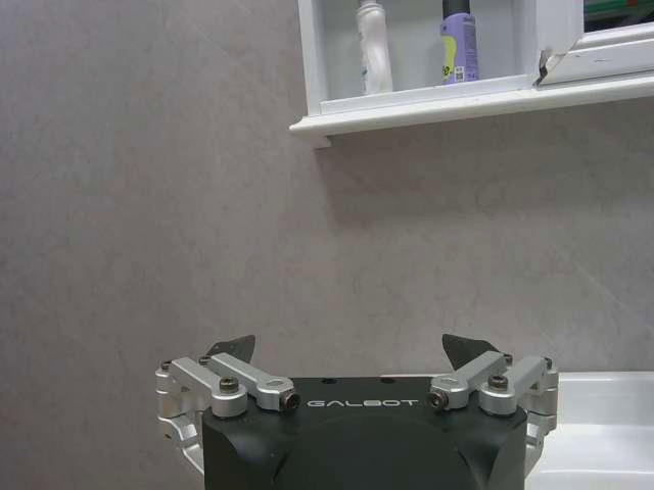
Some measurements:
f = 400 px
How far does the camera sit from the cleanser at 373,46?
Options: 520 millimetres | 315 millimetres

520 millimetres

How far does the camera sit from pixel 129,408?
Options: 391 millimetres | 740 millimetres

740 millimetres

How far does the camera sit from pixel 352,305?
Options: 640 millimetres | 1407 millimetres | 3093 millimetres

640 millimetres

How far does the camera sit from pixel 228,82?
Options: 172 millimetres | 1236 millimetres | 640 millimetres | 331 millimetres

640 millimetres

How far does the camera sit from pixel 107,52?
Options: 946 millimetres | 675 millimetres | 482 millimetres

675 millimetres

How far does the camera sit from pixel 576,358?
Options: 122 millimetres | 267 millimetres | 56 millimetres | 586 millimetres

586 millimetres

